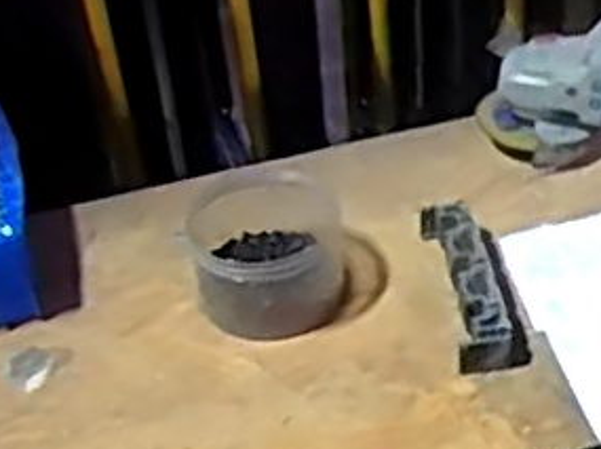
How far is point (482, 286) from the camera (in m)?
0.91
